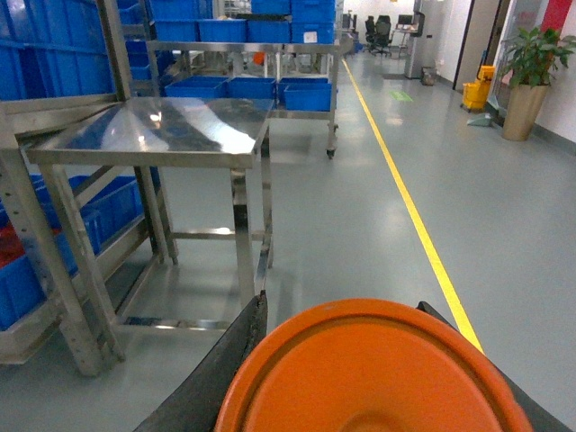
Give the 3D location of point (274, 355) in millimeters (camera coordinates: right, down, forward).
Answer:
(-4, 25, 68)

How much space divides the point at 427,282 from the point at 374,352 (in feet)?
5.73

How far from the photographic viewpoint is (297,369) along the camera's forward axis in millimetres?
66

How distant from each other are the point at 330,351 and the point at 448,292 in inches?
67.81

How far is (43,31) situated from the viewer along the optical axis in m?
1.03

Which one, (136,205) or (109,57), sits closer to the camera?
(109,57)

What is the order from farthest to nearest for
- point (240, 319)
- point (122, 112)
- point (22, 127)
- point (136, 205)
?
point (136, 205), point (122, 112), point (22, 127), point (240, 319)

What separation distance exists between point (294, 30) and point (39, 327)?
8.589ft

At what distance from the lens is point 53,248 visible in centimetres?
96.3

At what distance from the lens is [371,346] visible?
0.217ft

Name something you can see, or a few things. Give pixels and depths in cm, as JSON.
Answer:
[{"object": "bright orange rounded plastic cap", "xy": [369, 378], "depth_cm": 6.4}]

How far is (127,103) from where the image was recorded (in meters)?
1.30

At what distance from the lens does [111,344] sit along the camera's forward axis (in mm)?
1212

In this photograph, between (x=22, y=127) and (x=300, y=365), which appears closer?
(x=300, y=365)

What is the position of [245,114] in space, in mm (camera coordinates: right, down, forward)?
(-161, -356, 1174)

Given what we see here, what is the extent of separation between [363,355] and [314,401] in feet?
0.04

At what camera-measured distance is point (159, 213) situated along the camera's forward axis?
1.60 m

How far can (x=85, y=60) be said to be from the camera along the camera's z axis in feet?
3.96
